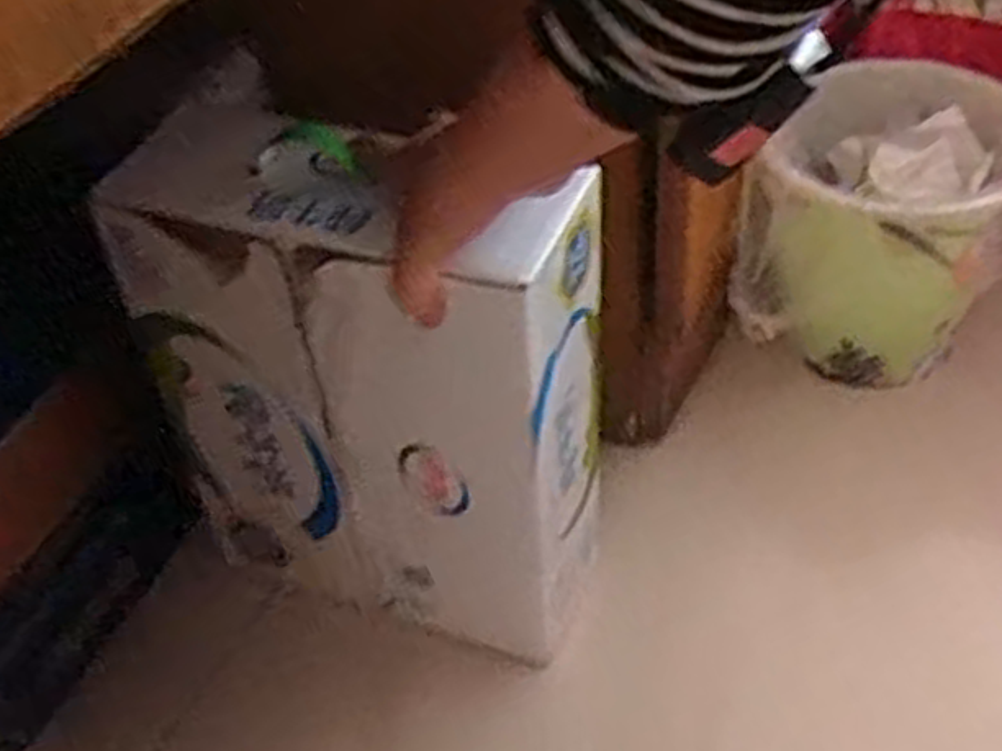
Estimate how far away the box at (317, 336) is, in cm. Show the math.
Edge pixels: (236, 52), (543, 662)
True span: about 44.5 cm
Apparent span = sqrt((543 - 236)^2 + (662 - 52)^2) = 683 px
Focal length: about 1150 px
Depth = focal length * true span / apparent span = 1150 * 44.5 / 683 = 74.9 cm
